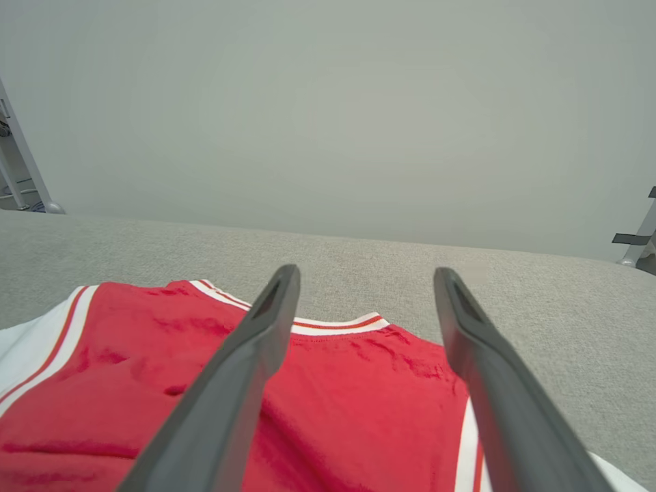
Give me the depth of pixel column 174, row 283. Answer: Roughly 28.2 cm.
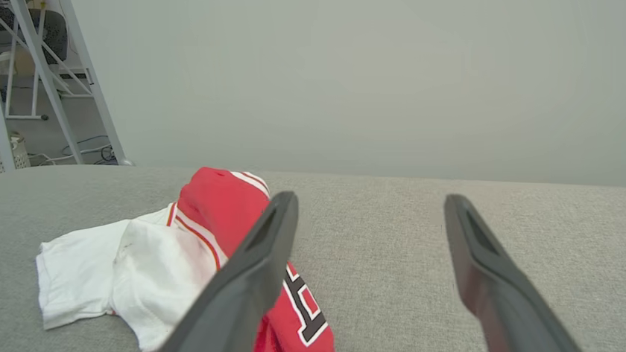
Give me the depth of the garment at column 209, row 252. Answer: Roughly 32.6 cm.
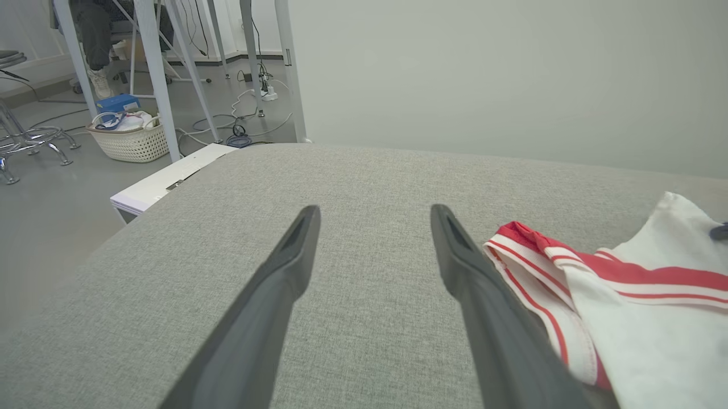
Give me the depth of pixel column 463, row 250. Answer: Roughly 8.2 cm.
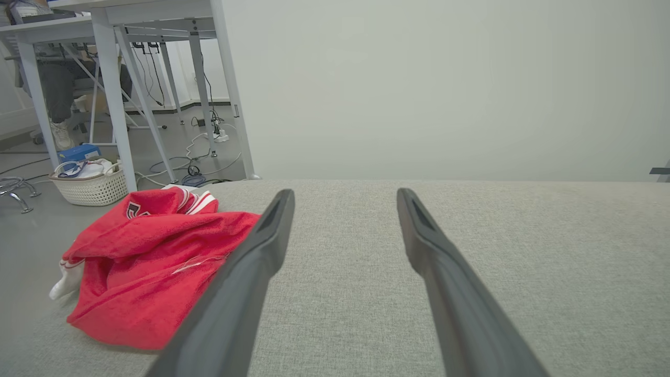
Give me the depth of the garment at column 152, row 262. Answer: Roughly 23.7 cm.
